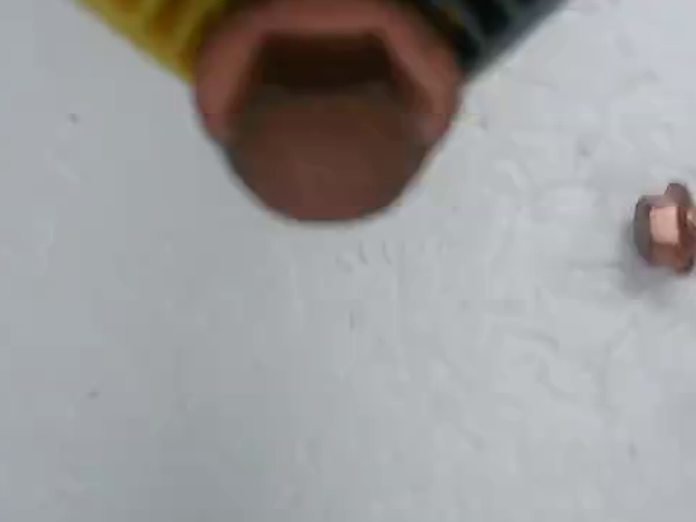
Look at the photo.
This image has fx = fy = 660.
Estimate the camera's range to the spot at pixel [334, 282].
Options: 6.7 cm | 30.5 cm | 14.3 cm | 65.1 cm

30.5 cm

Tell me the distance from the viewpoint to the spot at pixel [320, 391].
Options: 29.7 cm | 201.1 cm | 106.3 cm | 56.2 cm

29.7 cm

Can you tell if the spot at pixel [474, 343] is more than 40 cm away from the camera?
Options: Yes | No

No

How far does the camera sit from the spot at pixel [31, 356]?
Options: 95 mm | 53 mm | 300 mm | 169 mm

300 mm

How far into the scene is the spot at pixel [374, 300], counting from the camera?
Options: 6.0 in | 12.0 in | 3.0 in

12.0 in

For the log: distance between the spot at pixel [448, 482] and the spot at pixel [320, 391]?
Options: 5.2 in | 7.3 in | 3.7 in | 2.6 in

2.6 in

